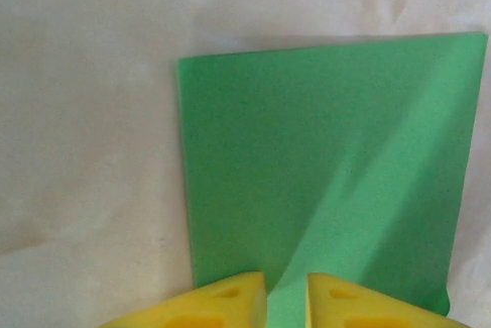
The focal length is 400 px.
how much do i slide the jaws over and up or down so they're lined up on the green sheet seen at <326, 153>
Report lengths in mm.

10 millimetres right and 29 millimetres up should do it.

Estimate the distance between the camera and the green sheet seen at <326, 153>. Report lengths in mm.

I'd estimate 94 millimetres.

